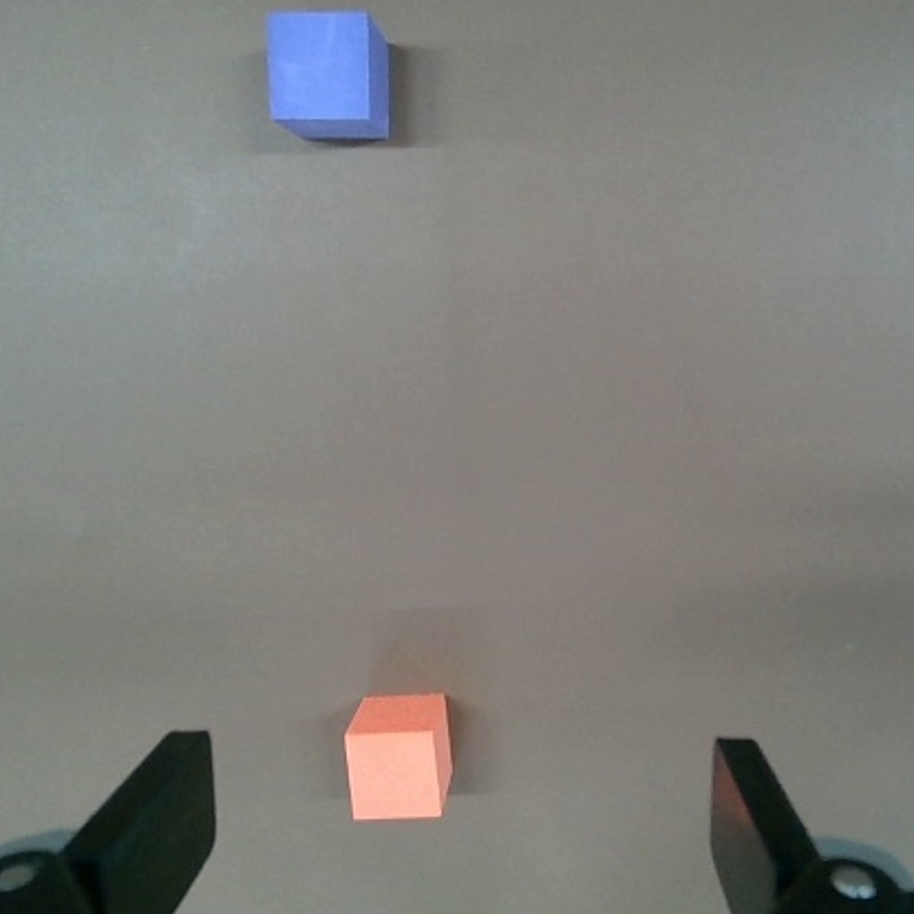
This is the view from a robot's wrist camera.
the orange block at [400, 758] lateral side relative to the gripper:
left
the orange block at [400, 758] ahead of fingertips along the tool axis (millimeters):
387
